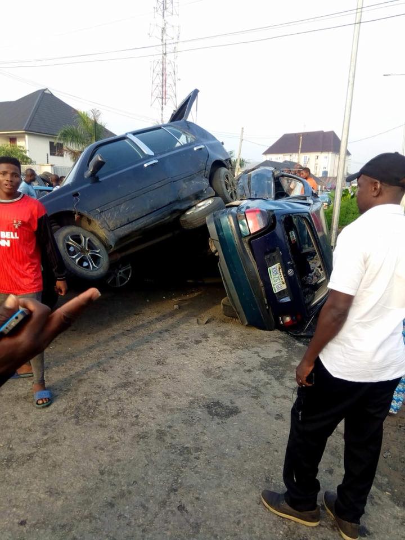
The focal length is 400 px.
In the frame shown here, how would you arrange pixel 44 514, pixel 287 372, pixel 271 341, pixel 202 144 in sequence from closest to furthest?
1. pixel 44 514
2. pixel 287 372
3. pixel 271 341
4. pixel 202 144

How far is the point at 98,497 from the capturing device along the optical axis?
7.70 feet

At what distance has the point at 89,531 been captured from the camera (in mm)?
2119

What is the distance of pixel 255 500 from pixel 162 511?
55 cm

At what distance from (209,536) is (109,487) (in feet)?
2.25

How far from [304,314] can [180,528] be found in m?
2.76

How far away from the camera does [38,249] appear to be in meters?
3.30

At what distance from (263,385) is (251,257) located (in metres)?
1.38

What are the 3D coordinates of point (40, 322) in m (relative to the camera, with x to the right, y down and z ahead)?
(-0.43, 0.14, 1.07)

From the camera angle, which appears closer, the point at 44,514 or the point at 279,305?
the point at 44,514

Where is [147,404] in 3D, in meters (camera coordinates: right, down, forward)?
(-0.45, 1.11, 3.31)

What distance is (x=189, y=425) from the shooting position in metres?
3.05

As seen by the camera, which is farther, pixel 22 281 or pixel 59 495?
pixel 22 281

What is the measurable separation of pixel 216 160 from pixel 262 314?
2.81 m

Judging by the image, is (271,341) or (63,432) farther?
(271,341)

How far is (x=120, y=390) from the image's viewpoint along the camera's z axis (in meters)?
3.53

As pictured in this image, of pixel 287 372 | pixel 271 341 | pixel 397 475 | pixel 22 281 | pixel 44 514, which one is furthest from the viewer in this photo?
pixel 271 341

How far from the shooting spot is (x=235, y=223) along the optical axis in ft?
14.5

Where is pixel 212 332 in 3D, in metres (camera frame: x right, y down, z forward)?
(0.12, 0.76, 4.87)

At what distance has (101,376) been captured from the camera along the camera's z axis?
377cm

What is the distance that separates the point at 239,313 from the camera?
4.67m

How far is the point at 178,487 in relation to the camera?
8.01 feet

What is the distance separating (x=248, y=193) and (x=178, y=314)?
2954 mm
